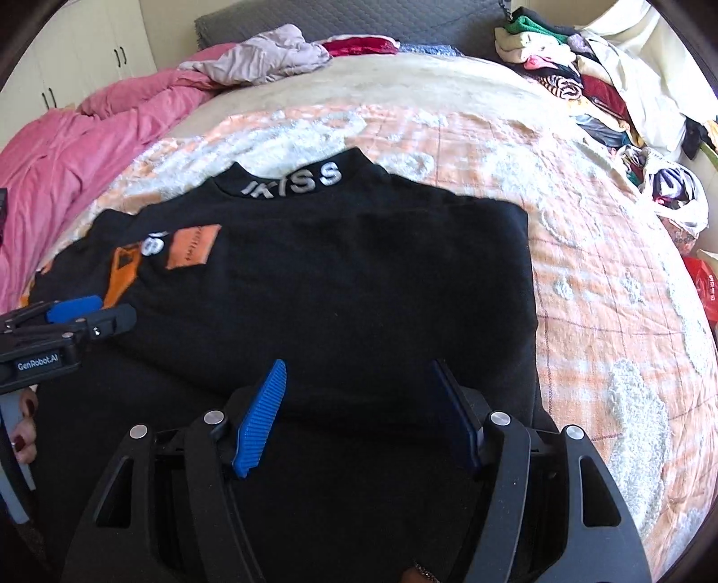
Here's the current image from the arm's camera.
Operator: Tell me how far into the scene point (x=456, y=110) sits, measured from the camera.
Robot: 375 millimetres.
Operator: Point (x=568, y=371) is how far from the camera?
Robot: 122 millimetres.
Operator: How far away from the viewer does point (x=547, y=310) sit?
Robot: 146 millimetres.
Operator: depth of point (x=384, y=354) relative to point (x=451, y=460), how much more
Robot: 31 millimetres.
